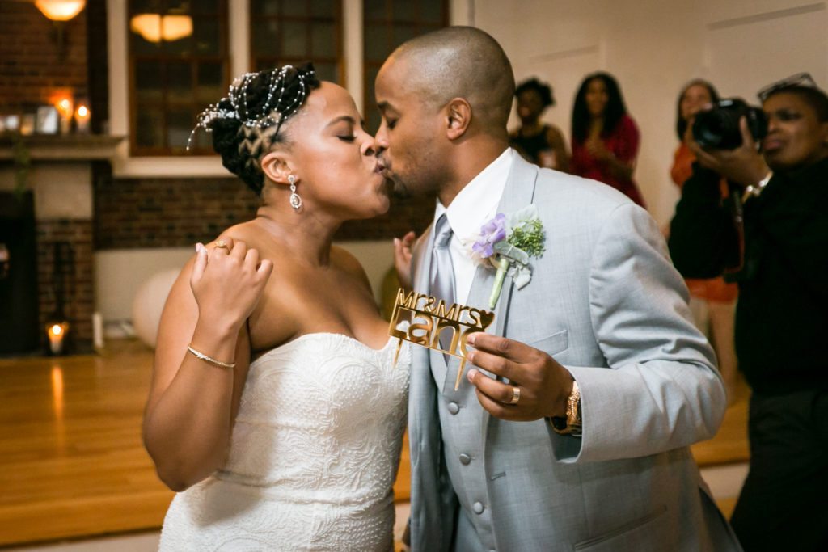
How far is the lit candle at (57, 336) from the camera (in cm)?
764.1
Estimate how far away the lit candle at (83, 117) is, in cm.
796.9
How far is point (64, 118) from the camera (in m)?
7.94
